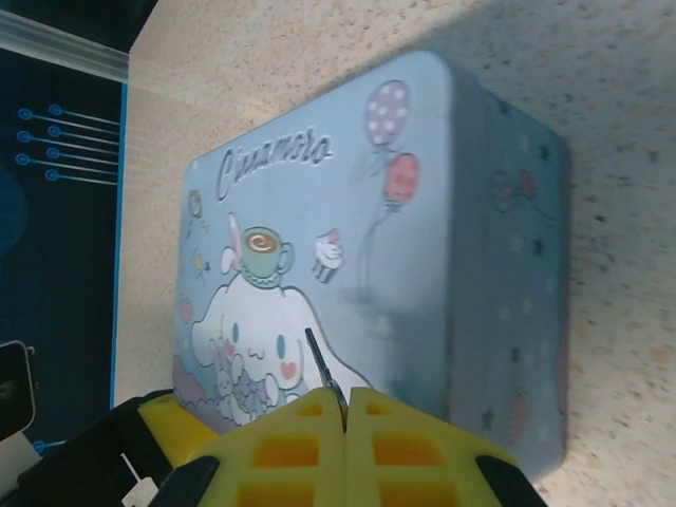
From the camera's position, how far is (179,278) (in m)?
0.21

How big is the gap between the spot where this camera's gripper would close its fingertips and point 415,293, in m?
0.03

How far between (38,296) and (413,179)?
29.16 inches

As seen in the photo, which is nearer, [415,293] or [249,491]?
[249,491]

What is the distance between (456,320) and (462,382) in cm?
1.5

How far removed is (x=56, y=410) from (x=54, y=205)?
0.33 metres

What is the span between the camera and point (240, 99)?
348 mm

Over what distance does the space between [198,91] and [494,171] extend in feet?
1.32

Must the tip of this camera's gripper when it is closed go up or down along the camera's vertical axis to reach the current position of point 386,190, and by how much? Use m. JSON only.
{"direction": "up", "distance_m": 0.052}

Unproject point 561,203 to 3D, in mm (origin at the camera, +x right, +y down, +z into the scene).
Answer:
(74, -18, 138)

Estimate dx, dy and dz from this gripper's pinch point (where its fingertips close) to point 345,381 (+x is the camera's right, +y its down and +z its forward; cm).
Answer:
(0.0, 0.0, 2.2)

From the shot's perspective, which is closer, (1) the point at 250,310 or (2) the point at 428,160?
(2) the point at 428,160

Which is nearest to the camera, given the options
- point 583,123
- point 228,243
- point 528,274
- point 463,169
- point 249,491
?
point 249,491

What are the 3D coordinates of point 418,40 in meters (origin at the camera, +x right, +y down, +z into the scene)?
(0.039, -0.106, 0.200)

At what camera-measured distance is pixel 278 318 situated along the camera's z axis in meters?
0.14

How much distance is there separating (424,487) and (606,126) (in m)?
0.13

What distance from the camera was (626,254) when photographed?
12.9cm

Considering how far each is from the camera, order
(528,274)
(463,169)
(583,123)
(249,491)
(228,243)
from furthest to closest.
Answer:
(228,243), (583,123), (528,274), (463,169), (249,491)

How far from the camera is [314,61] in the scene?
26.7 cm

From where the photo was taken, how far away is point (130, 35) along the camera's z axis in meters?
0.67

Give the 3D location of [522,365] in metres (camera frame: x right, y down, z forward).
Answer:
(0.052, 0.031, 0.117)

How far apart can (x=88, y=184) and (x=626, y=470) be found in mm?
798

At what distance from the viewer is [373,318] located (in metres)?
0.11

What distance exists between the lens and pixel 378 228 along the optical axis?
0.355ft

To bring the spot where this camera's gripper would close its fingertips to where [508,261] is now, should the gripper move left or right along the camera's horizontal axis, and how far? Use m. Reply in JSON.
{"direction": "right", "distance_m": 0.044}

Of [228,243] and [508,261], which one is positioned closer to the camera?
[508,261]

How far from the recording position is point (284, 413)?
0.08 metres
